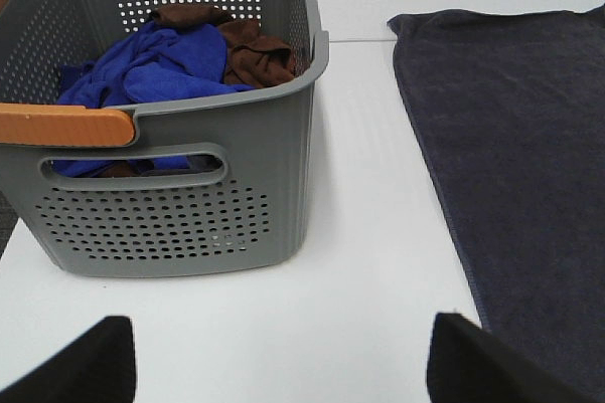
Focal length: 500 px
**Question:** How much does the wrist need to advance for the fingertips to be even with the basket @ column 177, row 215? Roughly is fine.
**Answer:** Only counting the approach direction, the basket @ column 177, row 215 is forward of the fingertip plane by 24cm.

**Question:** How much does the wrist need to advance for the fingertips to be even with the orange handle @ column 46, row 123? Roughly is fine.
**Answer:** Only counting the approach direction, the orange handle @ column 46, row 123 is forward of the fingertip plane by 19cm.

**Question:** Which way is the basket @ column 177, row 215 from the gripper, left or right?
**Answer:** To reach the basket @ column 177, row 215, the hand has to go left.

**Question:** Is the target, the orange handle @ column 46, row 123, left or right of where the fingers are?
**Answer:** The orange handle @ column 46, row 123 lies to the gripper's left.

